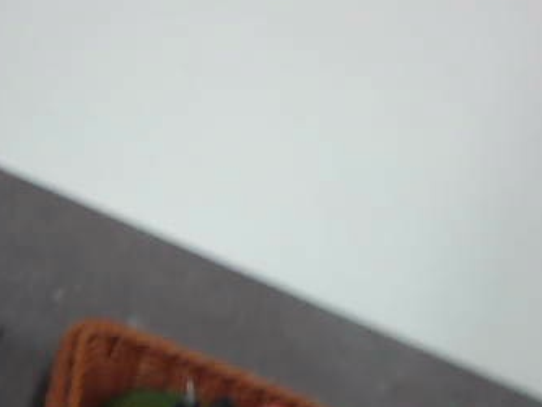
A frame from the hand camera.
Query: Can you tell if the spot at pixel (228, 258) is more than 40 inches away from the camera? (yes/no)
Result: no
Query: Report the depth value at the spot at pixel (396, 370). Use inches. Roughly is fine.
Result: 30 inches
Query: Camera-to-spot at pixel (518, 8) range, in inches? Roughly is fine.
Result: 29 inches
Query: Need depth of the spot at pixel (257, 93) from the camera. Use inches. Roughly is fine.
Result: 29 inches
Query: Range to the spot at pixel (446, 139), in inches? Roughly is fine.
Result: 30 inches
